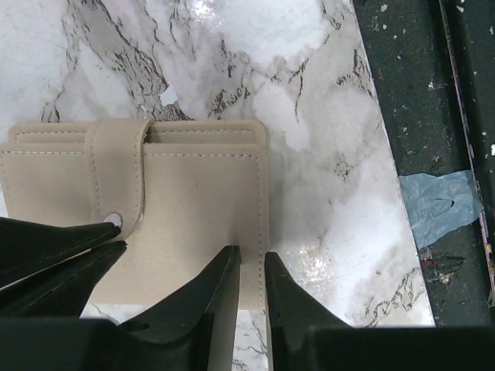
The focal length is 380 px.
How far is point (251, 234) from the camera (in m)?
0.15
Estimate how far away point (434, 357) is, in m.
0.03
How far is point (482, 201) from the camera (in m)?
0.16
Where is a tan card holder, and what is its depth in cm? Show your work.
Position in the image: (182, 184)
Edge pixels: (8, 212), (268, 214)
Apparent size = √((268 − 8)² + (214 − 212)²) = 260 px
True size ≈ 10.3 cm
Depth = focal length × true size ÷ apparent size = 380 × 10.3 ÷ 260 = 15.1 cm
